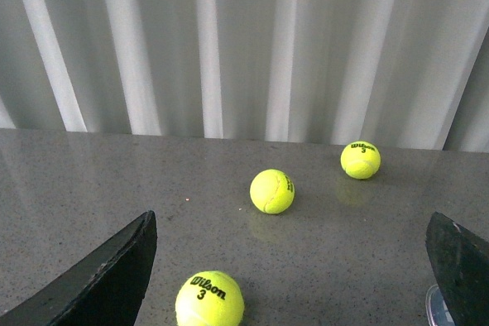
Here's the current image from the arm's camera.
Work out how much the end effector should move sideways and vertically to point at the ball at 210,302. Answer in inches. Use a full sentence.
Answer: Getting the TCP in line with the ball at 210,302 takes 2.1 inches left and 8.1 inches down.
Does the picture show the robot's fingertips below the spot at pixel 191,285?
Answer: Nope.
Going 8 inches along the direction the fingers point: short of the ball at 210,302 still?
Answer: Nope.
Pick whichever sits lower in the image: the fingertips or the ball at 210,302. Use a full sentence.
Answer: The ball at 210,302 is lower in the image.
